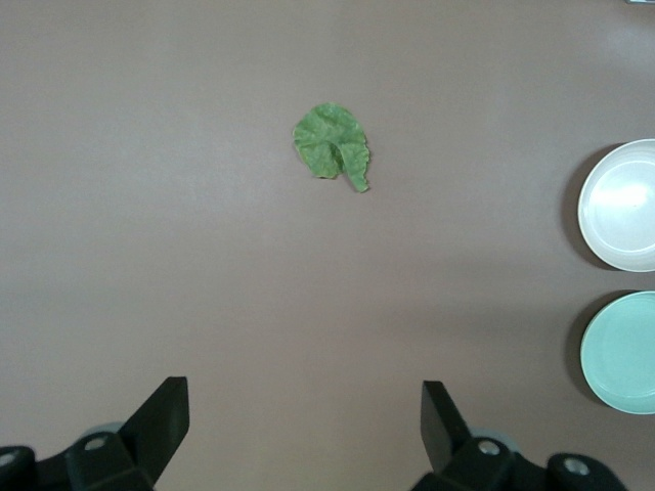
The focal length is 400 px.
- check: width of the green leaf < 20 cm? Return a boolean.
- True
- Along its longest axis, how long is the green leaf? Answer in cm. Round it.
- 15 cm
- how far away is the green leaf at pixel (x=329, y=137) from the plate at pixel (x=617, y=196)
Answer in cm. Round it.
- 45 cm
